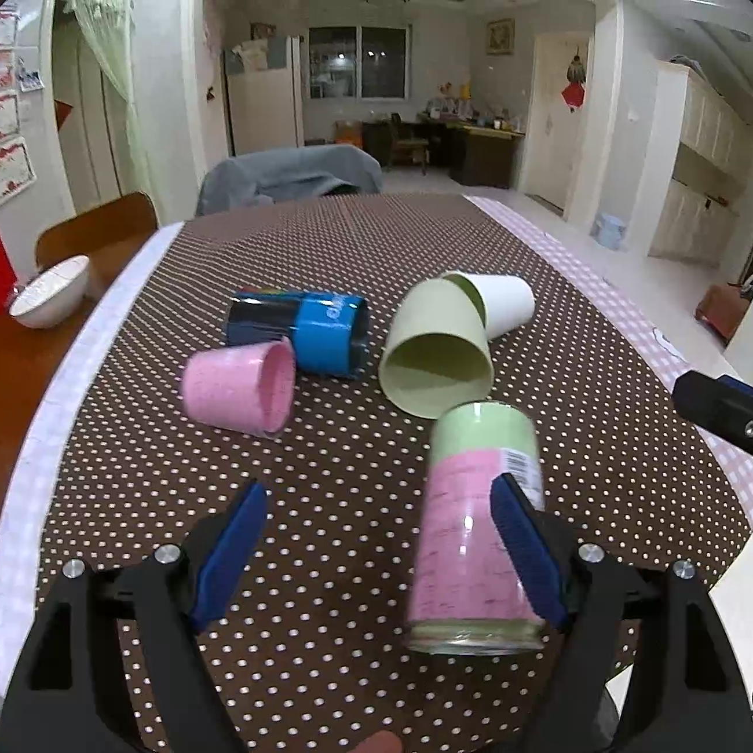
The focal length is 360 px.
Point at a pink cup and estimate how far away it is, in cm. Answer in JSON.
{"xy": [230, 388], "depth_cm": 21.8}
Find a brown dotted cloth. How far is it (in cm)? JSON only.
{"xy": [307, 660], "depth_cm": 14.7}
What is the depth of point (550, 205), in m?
3.219
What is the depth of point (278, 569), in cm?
18.4
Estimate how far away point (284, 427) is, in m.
0.257
